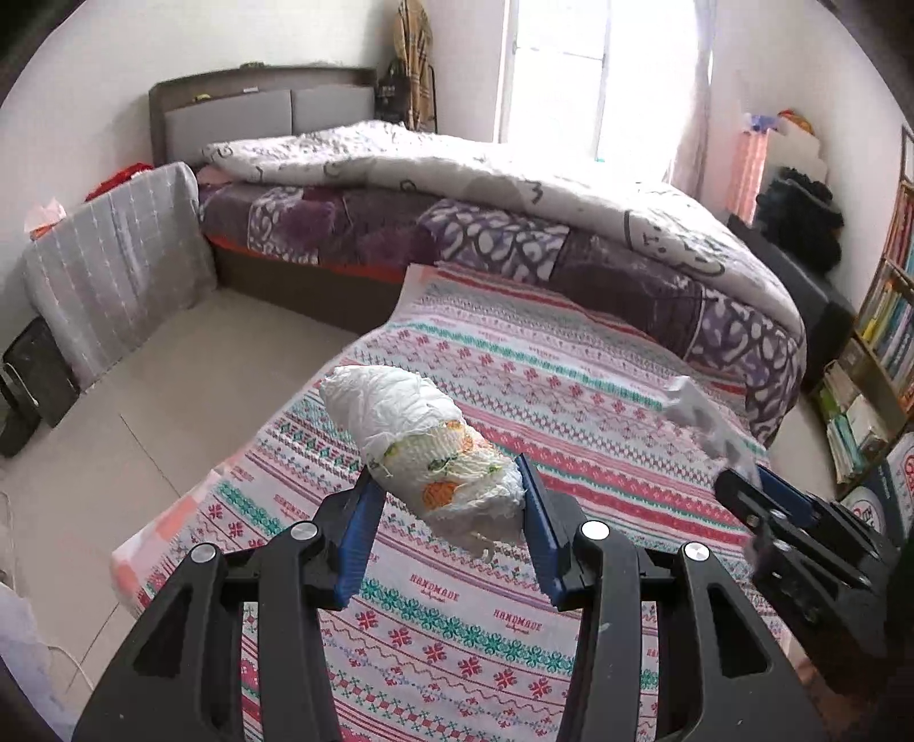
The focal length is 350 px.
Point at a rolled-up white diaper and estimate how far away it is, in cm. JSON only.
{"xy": [423, 439], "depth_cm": 9.9}
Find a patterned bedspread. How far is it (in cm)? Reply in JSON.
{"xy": [571, 366], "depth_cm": 43.0}
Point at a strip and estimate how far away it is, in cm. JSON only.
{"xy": [708, 422], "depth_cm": 14.0}
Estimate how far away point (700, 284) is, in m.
0.489
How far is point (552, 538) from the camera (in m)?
0.075
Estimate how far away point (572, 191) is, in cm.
58.5
